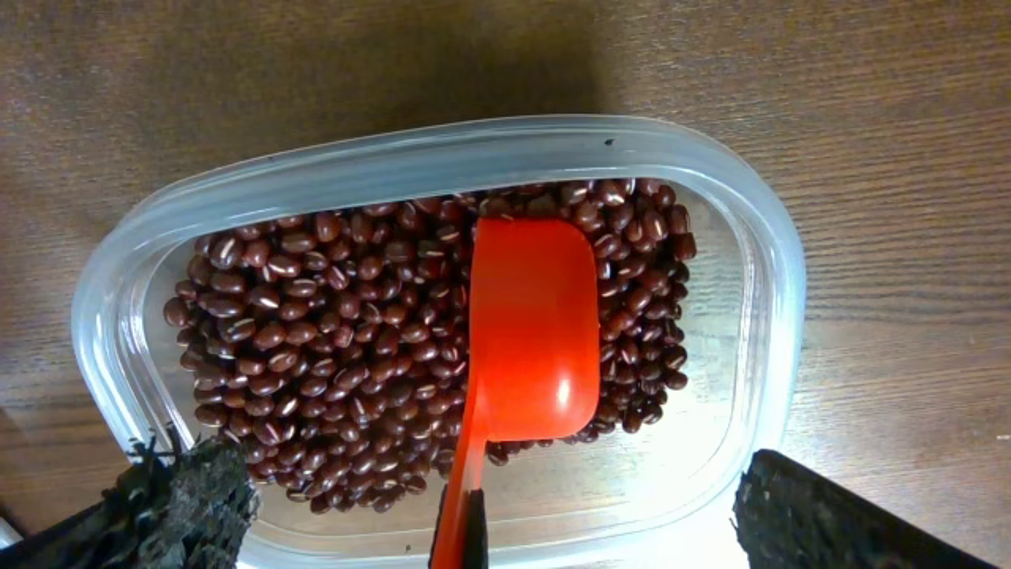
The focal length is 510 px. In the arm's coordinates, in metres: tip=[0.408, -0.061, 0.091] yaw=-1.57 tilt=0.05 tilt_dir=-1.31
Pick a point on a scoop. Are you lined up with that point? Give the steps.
Scoop: pixel (534, 334)
Where the gripper would land: (496, 404)
Gap right in the image ≈ 0.009 m
Gap up in the image ≈ 0.014 m
Image right, in the arm's axes = (cos(yaw), sin(yaw)) = (cos(-1.57), sin(-1.57)) = (0.001, -1.000)
Image up, in the arm's axes = (-sin(yaw), cos(yaw)) = (1.000, 0.001)
Move = gap right × image right + gap up × image up = 0.009 × (0.001, -1.000) + 0.014 × (1.000, 0.001) = (0.014, -0.009) m
New position = tip + move = (0.408, -0.061) + (0.014, -0.009) = (0.422, -0.070) m
Length of the move = √(0.014² + (-0.009)²) = 0.017 m
Lined up (within 0.02 m)? 0.017 < 0.02, so yes
